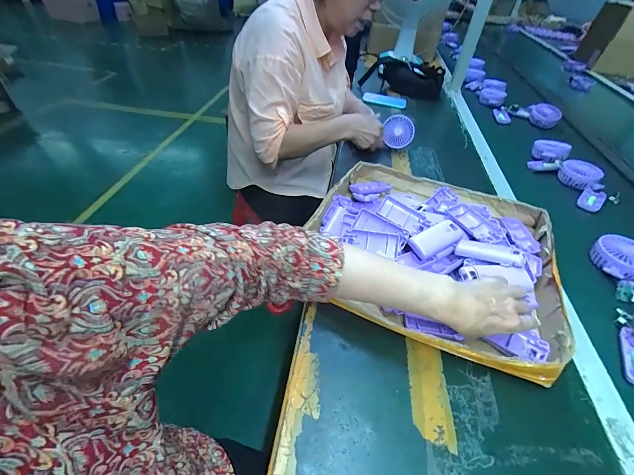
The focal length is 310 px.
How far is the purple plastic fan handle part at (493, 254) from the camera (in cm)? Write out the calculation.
Opposite edges: (455, 246), (525, 260)
Physical size ≈ 10.8 cm
Size in pixels = √((525 − 455)² + (260 − 246)²) = 71 px
Distance from the camera = focal length × physical size / size in pixels = 310 × 10.8 / 71 = 47.2 cm
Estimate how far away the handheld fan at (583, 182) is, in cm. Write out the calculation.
Opposite edges: (582, 160), (582, 209)
Physical size ≈ 12.5 cm
Size in pixels = 209 − 160 = 49 px
Distance from the camera = focal length × physical size / size in pixels = 310 × 12.5 / 49 = 79.1 cm
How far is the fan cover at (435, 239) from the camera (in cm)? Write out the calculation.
Opposite edges: (413, 252), (459, 227)
Physical size ≈ 8.7 cm
Size in pixels = √((459 − 413)² + (252 − 227)²) = 52 px
Distance from the camera = focal length × physical size / size in pixels = 310 × 8.7 / 52 = 51.9 cm
